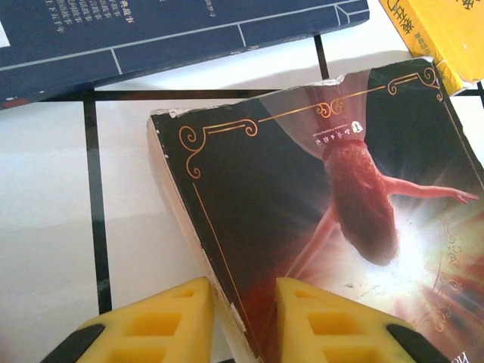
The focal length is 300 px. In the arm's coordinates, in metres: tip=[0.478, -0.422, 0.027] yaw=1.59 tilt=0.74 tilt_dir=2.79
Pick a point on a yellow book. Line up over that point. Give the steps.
Yellow book: at (439, 29)
Where the gripper would land: (245, 292)
Gap right in the image ≈ 0.101 m
Gap up in the image ≈ 0.119 m
Image right, in the arm's axes = (cos(yaw), sin(yaw)) = (cos(1.59), sin(1.59)) = (-0.019, 1.000)
Image up, in the arm's axes = (-sin(yaw), cos(yaw)) = (-1.000, -0.019)
Move = gap right × image right + gap up × image up = 0.101 × (-0.019, 1.000) + 0.119 × (-1.000, -0.019) = (-0.121, 0.099) m
New position = tip + move = (0.478, -0.422) + (-0.121, 0.099) = (0.357, -0.323) m
Distance to move = √((-0.121)² + 0.099²) = 0.156 m
Already lined up (within 0.02 m)? 0.156 ≥ 0.02, so no
